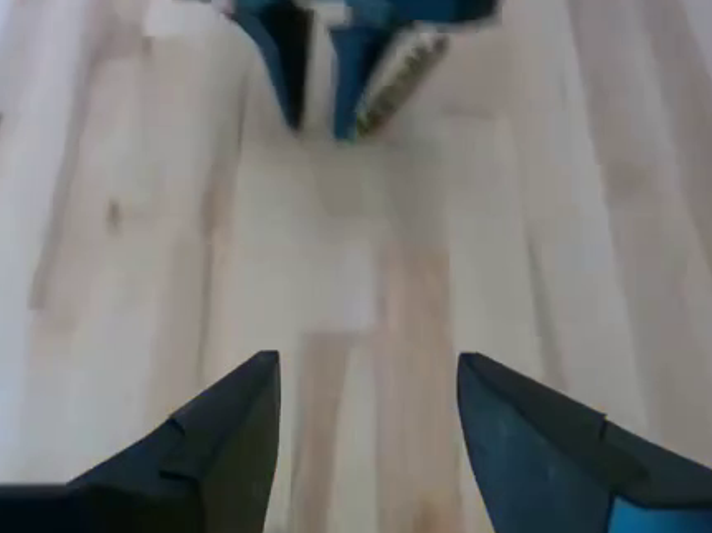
Can you tell if the spot at pixel (147, 367) is more than 20 in away from the camera? -> No
How far away does the spot at pixel (0, 17) sit from the point where this was shot (inches)? -> 17.0
What is the Euclidean distance between the spot at pixel (641, 141) and the spot at pixel (147, 367) (inches)? -> 12.6
What's the z-distance of the spot at pixel (641, 141) from the camera (inches)? -> 12.9
So how far away from us is the spot at pixel (380, 334) in this picture (inches)? -> 11.7
What's the distance between the spot at pixel (0, 17) and the spot at pixel (159, 243) (inches)? -> 10.9
